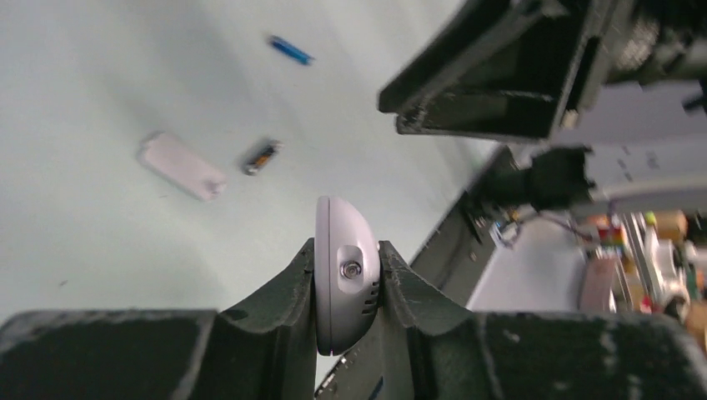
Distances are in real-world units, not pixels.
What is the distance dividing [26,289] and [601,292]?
0.952 m

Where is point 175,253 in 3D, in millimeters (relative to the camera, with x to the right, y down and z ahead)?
(-134, 40, 265)

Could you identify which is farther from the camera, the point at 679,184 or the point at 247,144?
the point at 679,184

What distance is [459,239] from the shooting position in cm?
51.3

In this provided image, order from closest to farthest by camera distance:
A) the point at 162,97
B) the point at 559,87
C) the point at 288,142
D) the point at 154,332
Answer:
the point at 154,332, the point at 559,87, the point at 162,97, the point at 288,142

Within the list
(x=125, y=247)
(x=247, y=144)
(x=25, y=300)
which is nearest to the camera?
(x=25, y=300)

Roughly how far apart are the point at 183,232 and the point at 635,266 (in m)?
1.488

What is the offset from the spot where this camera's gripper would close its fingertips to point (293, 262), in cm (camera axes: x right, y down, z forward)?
(-1.8, 0.1, -3.6)

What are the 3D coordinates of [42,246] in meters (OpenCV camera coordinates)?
(-0.190, 0.028, 0.216)

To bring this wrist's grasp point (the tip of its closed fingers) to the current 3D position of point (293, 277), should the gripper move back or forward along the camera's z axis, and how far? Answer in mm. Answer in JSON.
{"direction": "back", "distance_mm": 49}

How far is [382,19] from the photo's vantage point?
1.509 feet

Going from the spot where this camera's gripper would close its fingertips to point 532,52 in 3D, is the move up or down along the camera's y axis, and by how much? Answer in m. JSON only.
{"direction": "up", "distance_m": 0.092}

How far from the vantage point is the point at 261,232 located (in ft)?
1.025

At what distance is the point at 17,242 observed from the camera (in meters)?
0.208

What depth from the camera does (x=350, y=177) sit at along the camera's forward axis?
39.1 cm

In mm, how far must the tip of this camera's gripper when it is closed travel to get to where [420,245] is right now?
322

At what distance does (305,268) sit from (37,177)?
0.215 meters

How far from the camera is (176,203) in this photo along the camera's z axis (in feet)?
0.882

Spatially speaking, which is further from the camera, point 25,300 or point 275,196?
point 275,196

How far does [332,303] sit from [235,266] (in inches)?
8.60

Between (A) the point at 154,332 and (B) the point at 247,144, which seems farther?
(B) the point at 247,144

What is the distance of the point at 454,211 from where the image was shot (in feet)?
1.685

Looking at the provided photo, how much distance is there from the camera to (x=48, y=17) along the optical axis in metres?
0.231

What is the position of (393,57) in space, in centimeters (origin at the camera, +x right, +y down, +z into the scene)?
(4.8, -18.5, 46.4)

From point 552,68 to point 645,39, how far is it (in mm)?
58

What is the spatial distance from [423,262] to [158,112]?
0.333 meters

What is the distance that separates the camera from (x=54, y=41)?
231 millimetres
